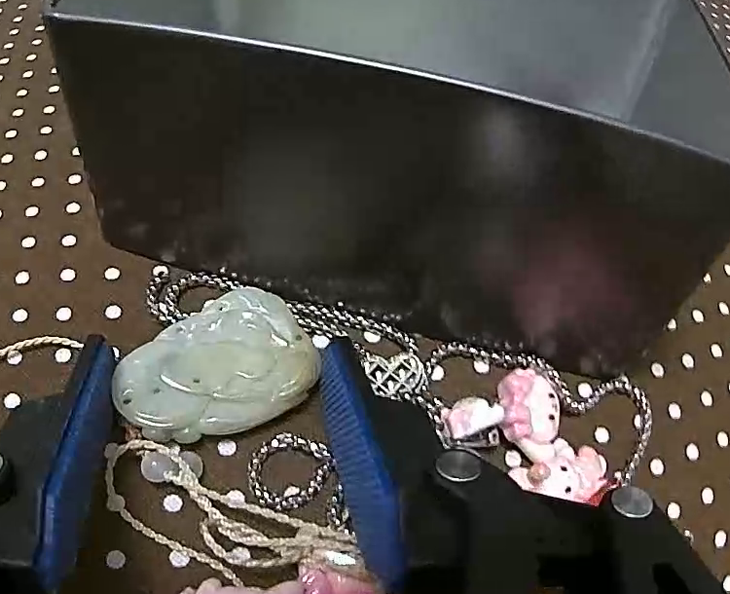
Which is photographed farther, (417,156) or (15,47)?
(15,47)

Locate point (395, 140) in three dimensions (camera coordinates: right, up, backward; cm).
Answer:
(0.5, 2.5, -9.7)

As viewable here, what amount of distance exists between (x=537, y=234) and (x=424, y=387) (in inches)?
1.72

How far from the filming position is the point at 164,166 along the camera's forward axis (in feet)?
0.375

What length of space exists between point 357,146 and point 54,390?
8.3 cm

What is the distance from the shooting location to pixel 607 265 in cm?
10.9

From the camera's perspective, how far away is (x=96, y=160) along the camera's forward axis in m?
0.118

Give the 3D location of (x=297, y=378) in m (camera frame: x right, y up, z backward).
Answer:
(-0.013, -0.017, -0.122)

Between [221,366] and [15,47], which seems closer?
[221,366]

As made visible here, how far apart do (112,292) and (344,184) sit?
2.59 inches

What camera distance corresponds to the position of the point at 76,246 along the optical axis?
14.1 centimetres

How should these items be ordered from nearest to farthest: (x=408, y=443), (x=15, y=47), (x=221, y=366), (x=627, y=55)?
(x=408, y=443) → (x=221, y=366) → (x=627, y=55) → (x=15, y=47)

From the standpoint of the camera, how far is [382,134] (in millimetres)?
97

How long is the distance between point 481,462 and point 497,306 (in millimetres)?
47

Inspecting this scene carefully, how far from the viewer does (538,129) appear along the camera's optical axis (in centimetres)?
8.9

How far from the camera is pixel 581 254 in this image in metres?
0.108

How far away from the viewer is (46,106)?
0.171 metres

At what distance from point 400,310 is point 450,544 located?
0.069m

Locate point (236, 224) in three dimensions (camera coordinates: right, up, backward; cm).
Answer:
(-2.7, 1.5, -12.4)

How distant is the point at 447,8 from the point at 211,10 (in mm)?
74

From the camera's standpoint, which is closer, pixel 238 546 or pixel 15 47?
pixel 238 546

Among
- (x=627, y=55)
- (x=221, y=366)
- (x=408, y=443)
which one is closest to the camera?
(x=408, y=443)

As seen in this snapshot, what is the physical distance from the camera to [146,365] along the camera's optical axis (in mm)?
115
